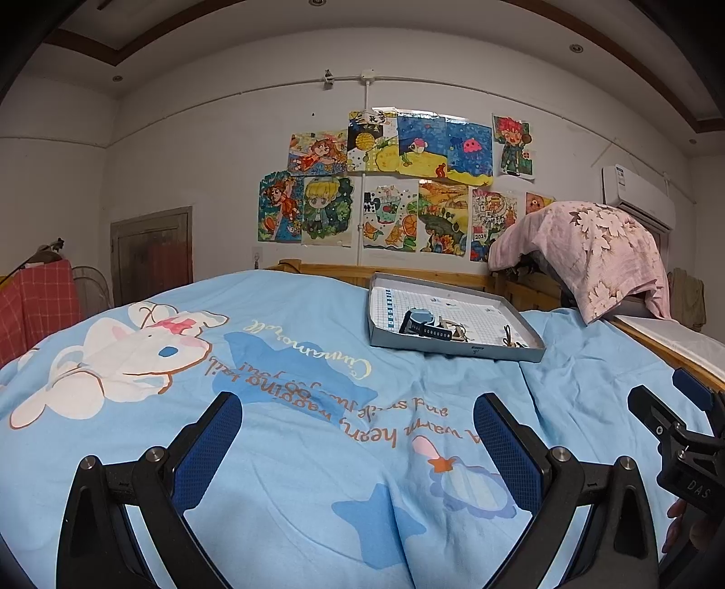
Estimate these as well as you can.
Which of the point at [486, 299] or the point at [180, 131] is the shorter distance from the camera? Tell me briefly.

The point at [486, 299], by the look of it.

how far past the point at [441, 129] is the point at [216, 214], depth-wise
(Unit: metres) A rough figure will do. Tell me briefly.

0.22 metres, approximately.

What distance separates the point at [208, 195] from the camera in metres? A rough figure will do. Tell me briefly.

That's 1.34 metres.

From the camera, how far is the point at [344, 530] in metres? A rough figure will do. Tell me briefly.

0.15 metres from the camera.

How far does the point at [441, 129] sit from the point at [208, 195] in metres? A rough figure will do. Tell me briefly.

Best guess: 1.33 metres.

Estimate the camera's range to the point at [346, 313]. (Unit: metres) A rough figure will do. Tell me briefly.

That's 0.50 metres.

